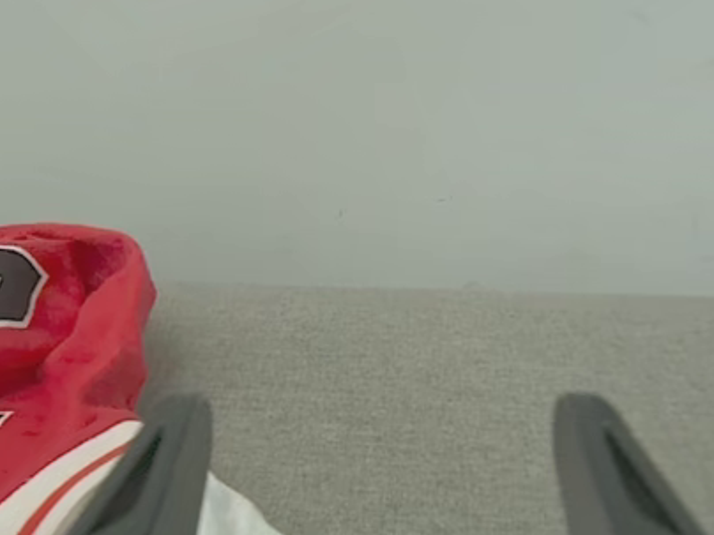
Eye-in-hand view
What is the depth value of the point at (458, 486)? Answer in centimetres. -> 27 centimetres from the camera.
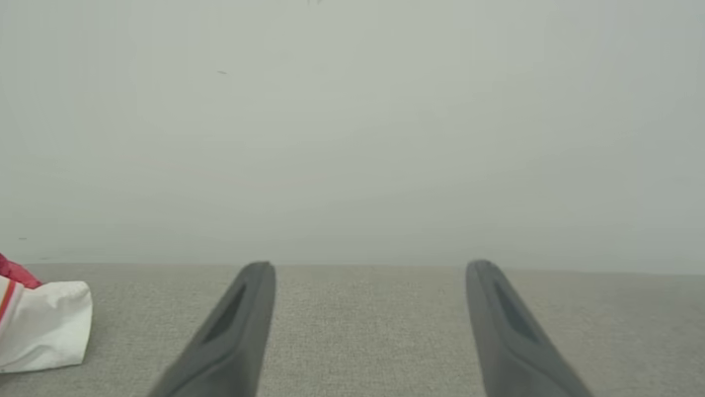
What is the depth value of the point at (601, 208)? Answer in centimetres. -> 68 centimetres from the camera.
